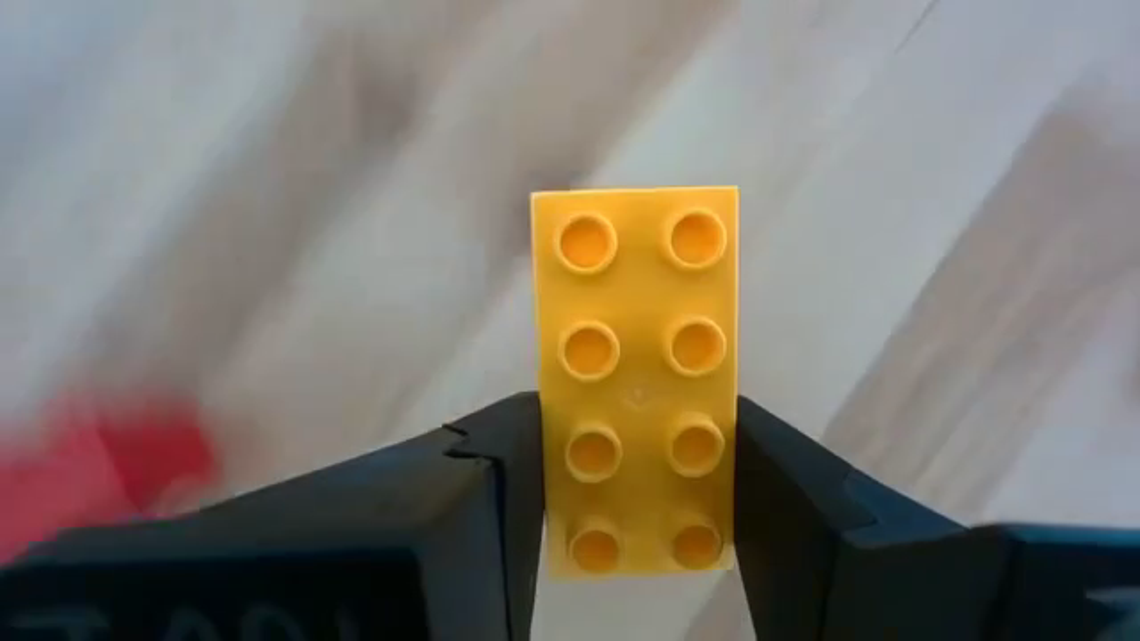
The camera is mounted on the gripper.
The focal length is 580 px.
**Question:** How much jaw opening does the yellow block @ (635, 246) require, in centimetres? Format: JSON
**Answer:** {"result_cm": 3.2}

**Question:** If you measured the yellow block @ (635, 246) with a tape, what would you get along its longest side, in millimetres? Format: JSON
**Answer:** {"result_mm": 64}

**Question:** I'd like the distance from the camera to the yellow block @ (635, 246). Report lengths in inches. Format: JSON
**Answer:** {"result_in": 3.7}

